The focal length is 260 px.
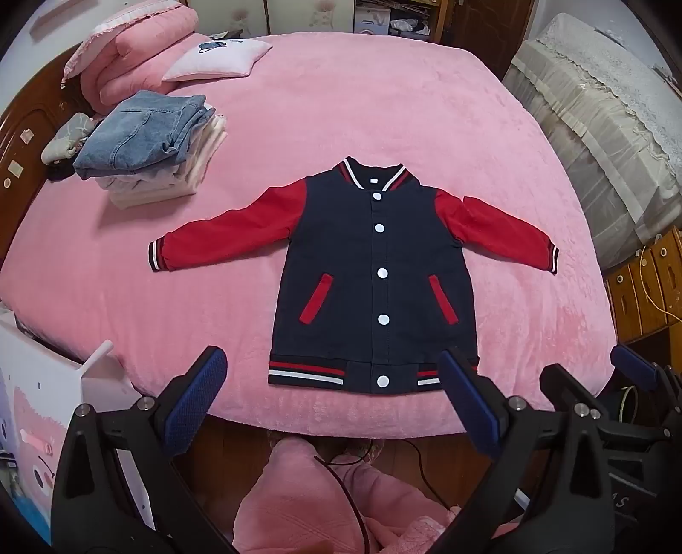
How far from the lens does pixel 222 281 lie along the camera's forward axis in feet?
1.611

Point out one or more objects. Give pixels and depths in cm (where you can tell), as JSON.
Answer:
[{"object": "navy varsity jacket", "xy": [375, 273], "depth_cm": 49.6}, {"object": "pillow", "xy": [218, 58]}, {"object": "pink bed cover", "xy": [384, 107], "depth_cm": 79.1}]

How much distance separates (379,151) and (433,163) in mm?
158

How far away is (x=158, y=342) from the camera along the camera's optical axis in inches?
16.99

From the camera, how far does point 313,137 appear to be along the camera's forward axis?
2.312 feet

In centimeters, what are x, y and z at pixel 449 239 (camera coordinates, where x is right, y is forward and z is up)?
(25.4, 53.8, 7.6)

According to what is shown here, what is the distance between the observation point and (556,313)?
0.446 m

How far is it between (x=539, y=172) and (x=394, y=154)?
0.545m

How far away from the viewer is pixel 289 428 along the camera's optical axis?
0.412 m

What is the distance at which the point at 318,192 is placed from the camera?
57.1 centimetres

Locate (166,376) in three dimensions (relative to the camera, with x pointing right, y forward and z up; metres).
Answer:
(-0.331, 0.408, -0.201)

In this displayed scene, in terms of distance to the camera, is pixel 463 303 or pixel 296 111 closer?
pixel 463 303

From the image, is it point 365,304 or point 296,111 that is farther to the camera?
point 296,111

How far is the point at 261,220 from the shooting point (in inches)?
21.12

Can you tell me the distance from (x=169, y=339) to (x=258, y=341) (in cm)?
19.6

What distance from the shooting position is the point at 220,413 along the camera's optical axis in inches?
16.25

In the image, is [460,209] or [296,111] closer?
[460,209]

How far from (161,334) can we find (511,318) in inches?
28.77
